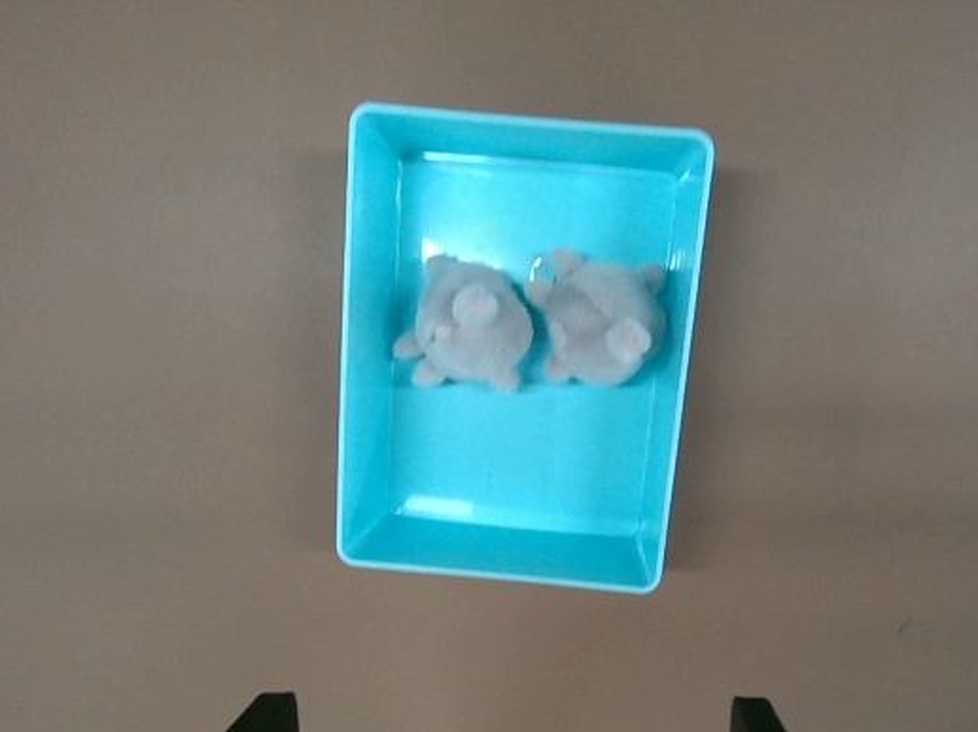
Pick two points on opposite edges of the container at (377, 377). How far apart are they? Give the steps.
Physical span ~ 32.2 cm
Edge pixels: (498, 578), (534, 120)
Apparent span = sqrt((534 - 498)**2 + (578 - 120)**2) = 459 px
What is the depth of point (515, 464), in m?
0.63
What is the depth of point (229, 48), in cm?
56.3
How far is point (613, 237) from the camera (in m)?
0.59
